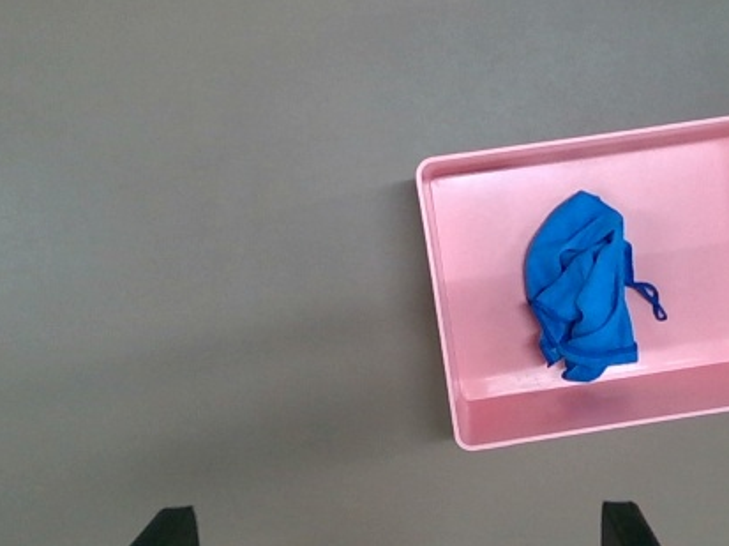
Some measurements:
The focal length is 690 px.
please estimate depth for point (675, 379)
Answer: 0.610 metres
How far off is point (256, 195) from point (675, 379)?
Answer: 0.424 metres
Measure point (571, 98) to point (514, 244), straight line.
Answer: 0.143 metres
